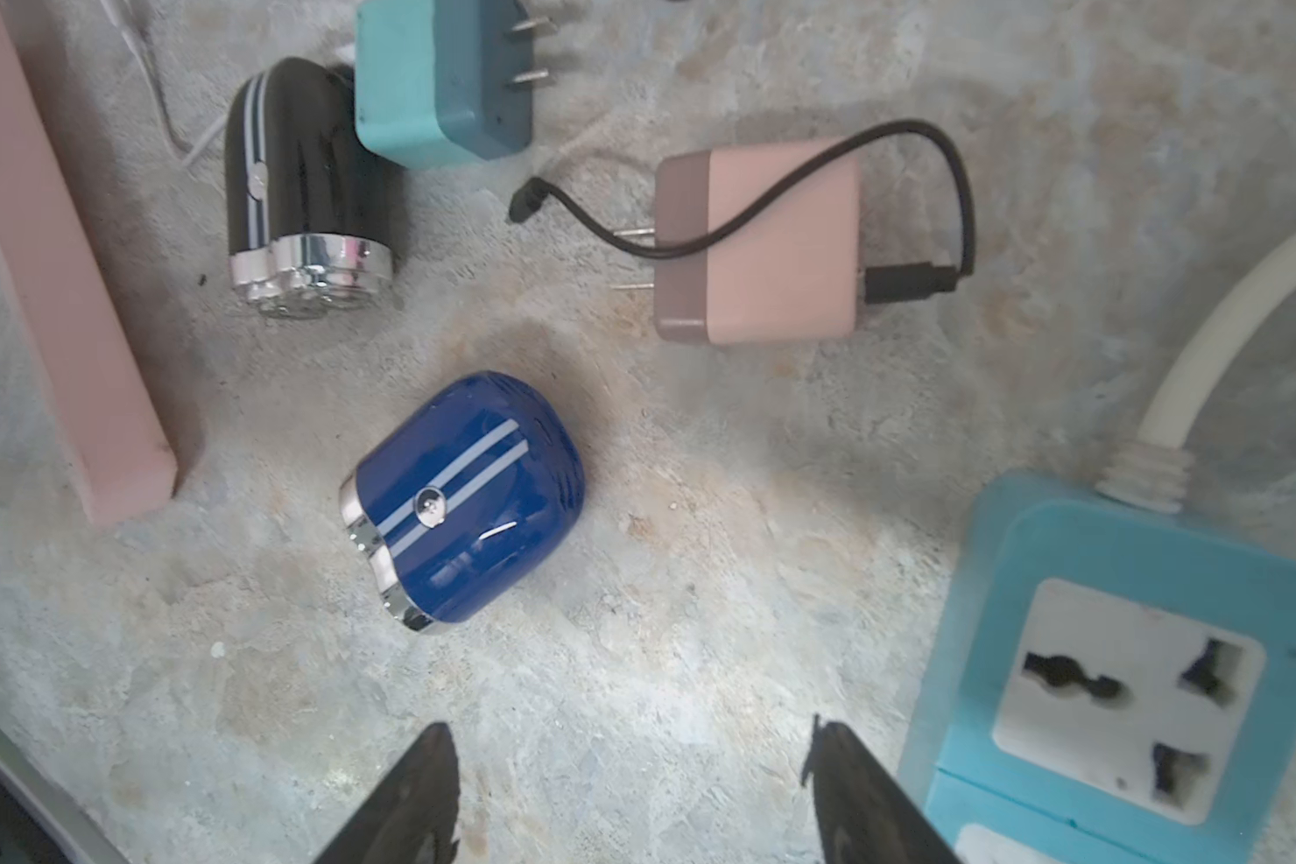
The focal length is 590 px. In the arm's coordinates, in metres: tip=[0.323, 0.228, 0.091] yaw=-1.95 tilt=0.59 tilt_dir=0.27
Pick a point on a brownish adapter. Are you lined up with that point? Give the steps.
Brownish adapter: pixel (771, 284)
Spot straight below the gripper: (738, 603)
Offset right in the picture ~ 0.013 m
Offset up in the picture ~ 0.077 m
Picture right, in the arm's axes = (cos(yaw), sin(yaw)) = (cos(-1.95), sin(-1.95)) = (-0.370, -0.929)
Picture up, in the arm's axes = (-sin(yaw), cos(yaw)) = (0.929, -0.370)
Move = offset right * picture right + offset up * picture up = 0.013 * (-0.370, -0.929) + 0.077 * (0.929, -0.370) = (0.067, -0.041) m
Target = tip + move = (0.323, 0.228) + (0.067, -0.041) = (0.390, 0.187) m
Length of the move = sqrt(0.067**2 + (-0.041)**2) = 0.079 m
Lined up (within 0.02 m)? 0.079 >= 0.02, so no
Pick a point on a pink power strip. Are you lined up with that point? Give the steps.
Pink power strip: pixel (117, 448)
Spot straight below the gripper: (738, 603)
Offset right in the picture ~ -0.240 m
Offset up in the picture ~ 0.036 m
Picture right, in the arm's axes = (cos(yaw), sin(yaw)) = (cos(-1.95), sin(-1.95)) = (-0.370, -0.929)
Picture up, in the arm's axes = (-sin(yaw), cos(yaw)) = (0.929, -0.370)
Move = offset right * picture right + offset up * picture up = -0.240 * (-0.370, -0.929) + 0.036 * (0.929, -0.370) = (0.122, 0.210) m
Target = tip + move = (0.323, 0.228) + (0.122, 0.210) = (0.445, 0.438) m
Length of the move = sqrt(0.122**2 + 0.210**2) = 0.243 m
Lined up (within 0.02 m)? 0.243 >= 0.02, so no
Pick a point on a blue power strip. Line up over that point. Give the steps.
Blue power strip: pixel (1133, 649)
Spot straight below the gripper: (738, 603)
Offset right in the picture ~ 0.079 m
Offset up in the picture ~ 0.012 m (measured in the arm's xy plane; from this camera angle, the point appears below the landing spot)
Picture right, in the arm's axes = (cos(yaw), sin(yaw)) = (cos(-1.95), sin(-1.95)) = (-0.370, -0.929)
Picture up, in the arm's axes = (-sin(yaw), cos(yaw)) = (0.929, -0.370)
Move = offset right * picture right + offset up * picture up = 0.079 * (-0.370, -0.929) + 0.012 * (0.929, -0.370) = (-0.018, -0.078) m
Target = tip + move = (0.323, 0.228) + (-0.018, -0.078) = (0.305, 0.150) m
Length of the move = sqrt((-0.018)**2 + (-0.078)**2) = 0.080 m
Lined up already (within 0.02 m)? 0.080 >= 0.02, so no
